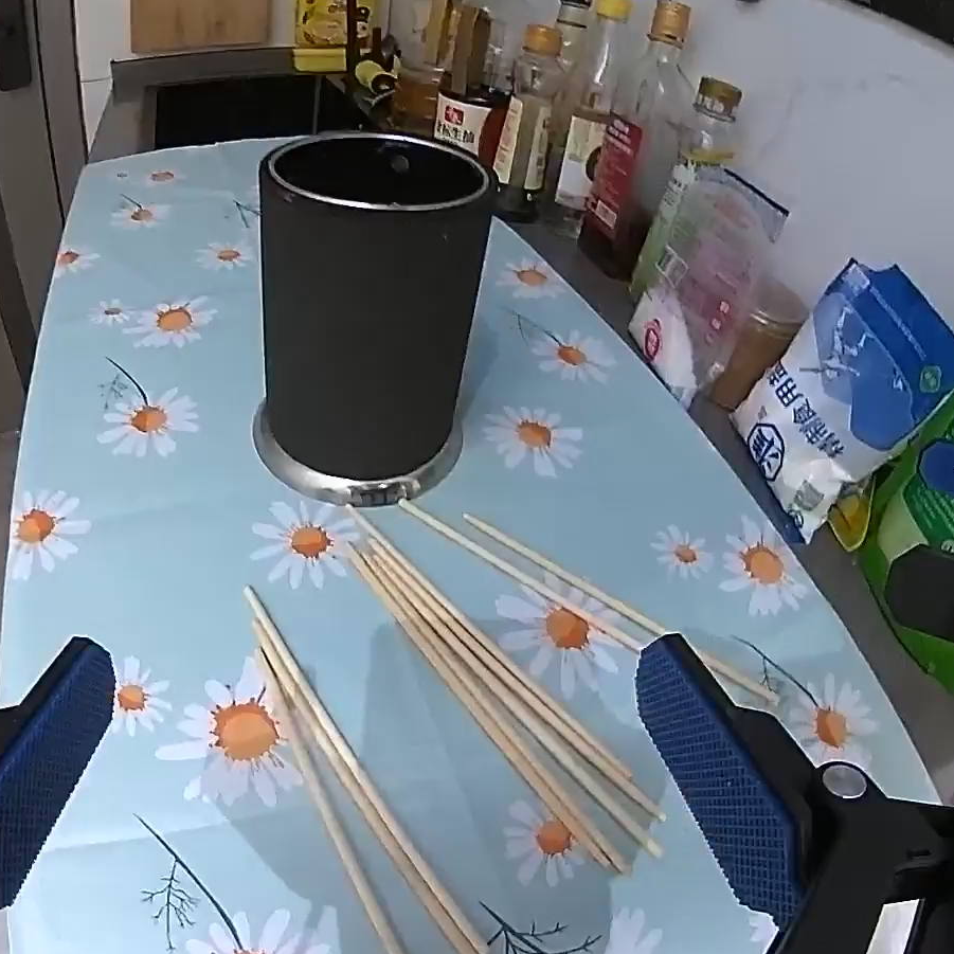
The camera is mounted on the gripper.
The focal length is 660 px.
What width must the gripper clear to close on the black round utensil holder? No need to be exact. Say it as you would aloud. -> Ninety-six millimetres.
